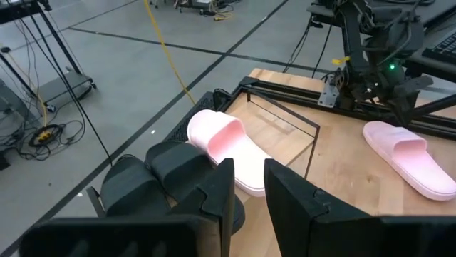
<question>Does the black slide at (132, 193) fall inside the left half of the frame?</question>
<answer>Yes.</answer>
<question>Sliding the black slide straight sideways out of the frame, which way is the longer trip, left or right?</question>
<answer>Right.</answer>
